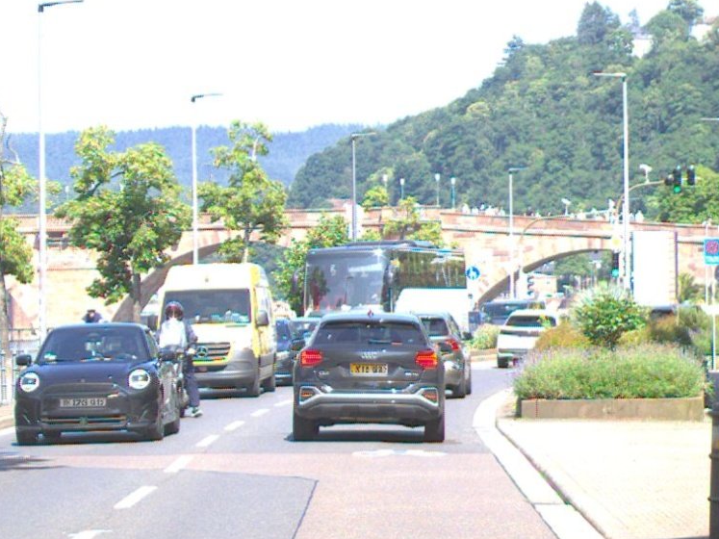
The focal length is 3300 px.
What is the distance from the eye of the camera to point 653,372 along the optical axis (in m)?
44.2

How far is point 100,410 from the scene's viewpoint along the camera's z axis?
129 feet

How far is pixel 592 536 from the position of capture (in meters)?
21.2

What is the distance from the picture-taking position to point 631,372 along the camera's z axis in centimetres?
4417

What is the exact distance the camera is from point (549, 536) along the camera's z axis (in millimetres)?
21141

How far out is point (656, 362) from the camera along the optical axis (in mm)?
44149

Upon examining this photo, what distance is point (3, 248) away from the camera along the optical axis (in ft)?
250

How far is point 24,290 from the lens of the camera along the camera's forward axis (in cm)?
7590
